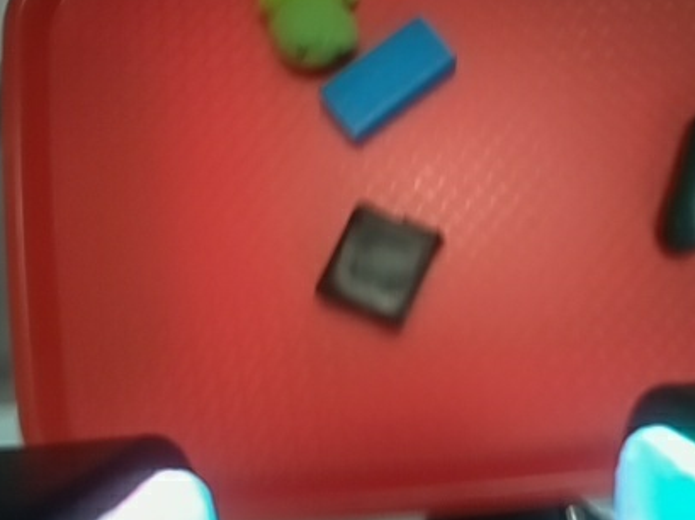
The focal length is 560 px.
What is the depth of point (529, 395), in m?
0.264
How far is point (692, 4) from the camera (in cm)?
27.4
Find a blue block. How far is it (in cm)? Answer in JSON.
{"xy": [410, 60], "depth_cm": 25.5}
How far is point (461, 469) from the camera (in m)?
0.260
